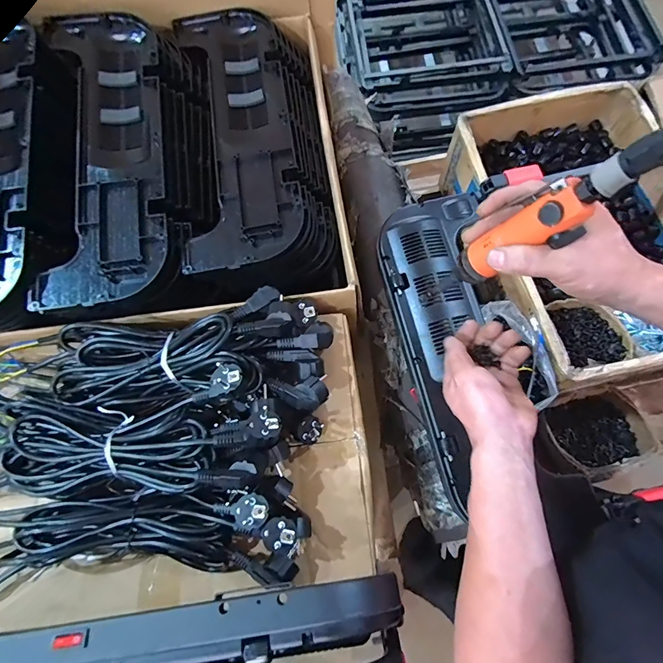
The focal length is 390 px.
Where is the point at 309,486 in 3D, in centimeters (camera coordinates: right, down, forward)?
(-2.7, 19.3, 47.9)

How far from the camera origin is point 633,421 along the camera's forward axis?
673 millimetres

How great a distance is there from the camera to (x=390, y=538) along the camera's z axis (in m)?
0.67

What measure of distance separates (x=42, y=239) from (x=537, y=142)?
879 millimetres

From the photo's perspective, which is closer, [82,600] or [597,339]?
[82,600]

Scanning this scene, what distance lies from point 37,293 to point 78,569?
334mm

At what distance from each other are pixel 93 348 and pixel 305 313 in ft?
0.86

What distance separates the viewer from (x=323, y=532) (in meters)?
0.46

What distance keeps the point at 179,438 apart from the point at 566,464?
59.4 centimetres

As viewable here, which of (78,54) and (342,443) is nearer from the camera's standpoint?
(342,443)

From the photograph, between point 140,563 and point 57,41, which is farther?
point 57,41

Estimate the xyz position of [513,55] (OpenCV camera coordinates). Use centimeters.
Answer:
(60.5, -91.0, 130.6)

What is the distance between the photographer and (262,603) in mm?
334

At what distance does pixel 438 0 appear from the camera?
65.86 inches

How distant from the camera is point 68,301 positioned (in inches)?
19.56

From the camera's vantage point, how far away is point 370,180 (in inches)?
26.75

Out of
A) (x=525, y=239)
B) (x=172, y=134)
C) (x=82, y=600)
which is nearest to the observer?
(x=525, y=239)

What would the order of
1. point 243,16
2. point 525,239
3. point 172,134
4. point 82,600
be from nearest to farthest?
1. point 525,239
2. point 82,600
3. point 172,134
4. point 243,16

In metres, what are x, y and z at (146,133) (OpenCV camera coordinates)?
(-0.266, -0.284, 0.580)

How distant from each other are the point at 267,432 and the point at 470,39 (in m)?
1.89

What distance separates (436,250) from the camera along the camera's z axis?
57.3 cm

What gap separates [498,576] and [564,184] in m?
0.34

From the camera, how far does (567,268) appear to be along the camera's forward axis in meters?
0.34
